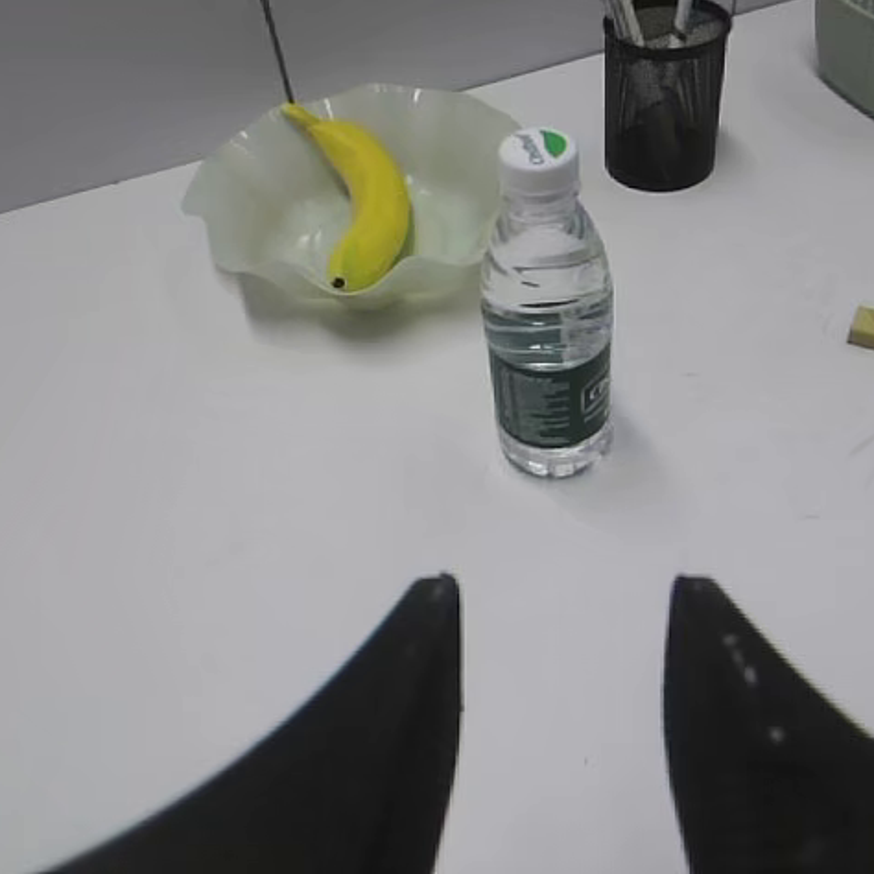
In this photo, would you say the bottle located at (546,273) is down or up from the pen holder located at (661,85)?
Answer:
Down.
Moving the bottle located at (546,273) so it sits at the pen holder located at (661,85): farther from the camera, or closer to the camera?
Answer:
Farther.
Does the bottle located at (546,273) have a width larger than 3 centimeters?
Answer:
Yes.
